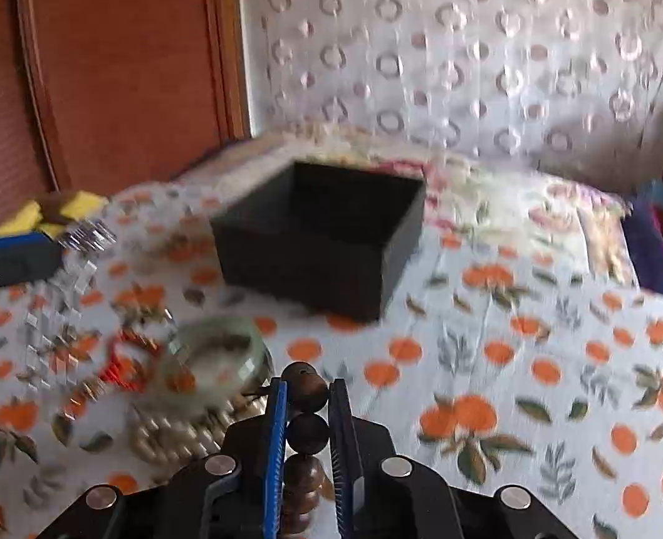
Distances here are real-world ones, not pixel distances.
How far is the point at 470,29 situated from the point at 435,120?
22.12 inches

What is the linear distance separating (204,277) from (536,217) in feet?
3.13

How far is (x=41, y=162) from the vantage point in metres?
0.73

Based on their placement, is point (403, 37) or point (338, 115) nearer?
point (403, 37)

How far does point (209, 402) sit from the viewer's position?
186 mm

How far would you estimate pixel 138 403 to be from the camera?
0.20 metres

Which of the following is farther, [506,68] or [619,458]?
[506,68]

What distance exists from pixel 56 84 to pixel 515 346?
102.9cm

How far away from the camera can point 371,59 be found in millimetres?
1879

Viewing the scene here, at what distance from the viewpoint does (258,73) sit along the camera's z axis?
2146 mm

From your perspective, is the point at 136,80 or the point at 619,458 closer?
the point at 619,458

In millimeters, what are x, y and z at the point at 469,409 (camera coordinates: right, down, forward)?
(78, 77, 197)

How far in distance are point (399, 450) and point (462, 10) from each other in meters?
2.06

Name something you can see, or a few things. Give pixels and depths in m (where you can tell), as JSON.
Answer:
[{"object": "wooden headboard", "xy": [89, 31], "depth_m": 0.706}, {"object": "open black box", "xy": [329, 244], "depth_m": 0.229}, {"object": "brown wooden bead bracelet", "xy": [306, 432]}, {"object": "green jade bangle", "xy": [215, 356]}]

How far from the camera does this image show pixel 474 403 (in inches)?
7.83

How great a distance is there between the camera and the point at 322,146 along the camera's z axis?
1.31m

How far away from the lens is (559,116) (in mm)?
1631

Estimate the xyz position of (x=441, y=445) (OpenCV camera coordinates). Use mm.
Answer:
(58, 90, 179)
